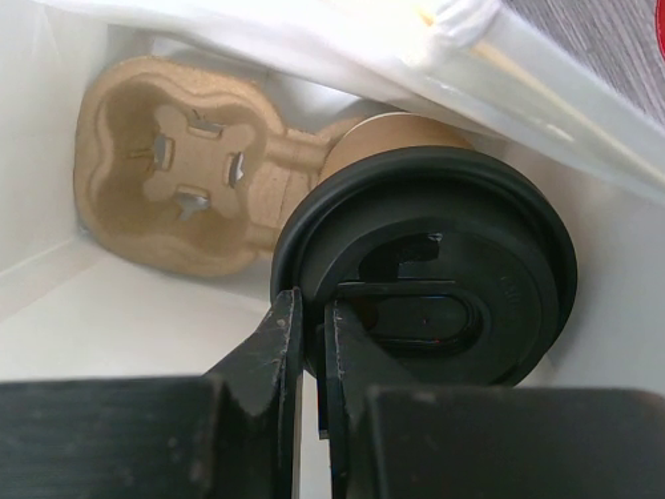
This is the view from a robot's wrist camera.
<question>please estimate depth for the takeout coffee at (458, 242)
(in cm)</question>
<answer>Roughly 13.4 cm from the viewpoint.</answer>
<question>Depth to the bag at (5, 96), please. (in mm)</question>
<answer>Around 207 mm.</answer>
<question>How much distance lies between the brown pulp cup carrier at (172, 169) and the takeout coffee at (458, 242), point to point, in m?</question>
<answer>Estimated: 0.210 m.</answer>
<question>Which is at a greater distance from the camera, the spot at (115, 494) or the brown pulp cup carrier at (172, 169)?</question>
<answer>The brown pulp cup carrier at (172, 169) is the farther one.</answer>
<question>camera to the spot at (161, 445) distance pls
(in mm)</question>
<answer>The spot at (161, 445) sits about 34 mm away.</answer>
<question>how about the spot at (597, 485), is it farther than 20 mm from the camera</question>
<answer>yes</answer>
